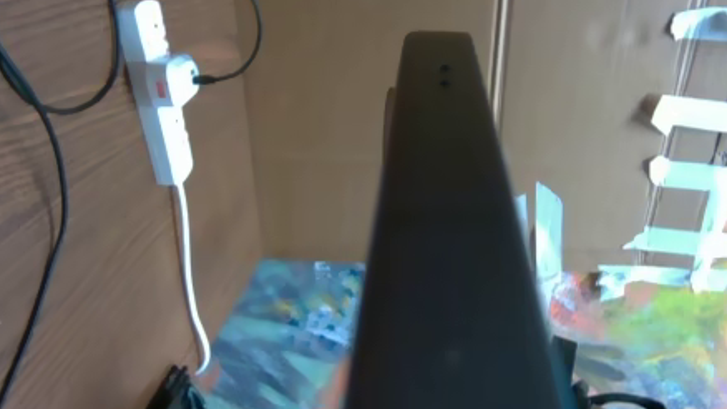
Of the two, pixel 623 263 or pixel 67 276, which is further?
pixel 623 263

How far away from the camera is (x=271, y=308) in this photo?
1.162 metres

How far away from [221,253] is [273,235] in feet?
0.709

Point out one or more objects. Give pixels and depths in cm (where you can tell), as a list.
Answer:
- socket (161, 83): 58.9 cm
- cable (63, 192)

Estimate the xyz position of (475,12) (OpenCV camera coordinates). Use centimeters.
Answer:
(18.0, -30.6, 86.4)

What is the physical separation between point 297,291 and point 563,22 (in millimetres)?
719

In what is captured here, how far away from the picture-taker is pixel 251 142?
3.298 ft

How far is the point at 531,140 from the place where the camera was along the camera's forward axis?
3.082ft

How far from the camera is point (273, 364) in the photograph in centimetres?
122.1

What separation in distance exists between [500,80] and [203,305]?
59.6cm

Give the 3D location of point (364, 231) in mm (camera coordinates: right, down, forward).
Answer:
(3, 54, 1057)

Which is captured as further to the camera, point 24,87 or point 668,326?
point 668,326

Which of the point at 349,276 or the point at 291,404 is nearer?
the point at 349,276

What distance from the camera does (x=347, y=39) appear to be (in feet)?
2.975

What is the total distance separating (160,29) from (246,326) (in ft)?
2.417

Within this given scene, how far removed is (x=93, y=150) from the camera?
536 mm

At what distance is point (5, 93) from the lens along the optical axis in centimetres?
42.5

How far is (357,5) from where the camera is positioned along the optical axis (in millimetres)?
883
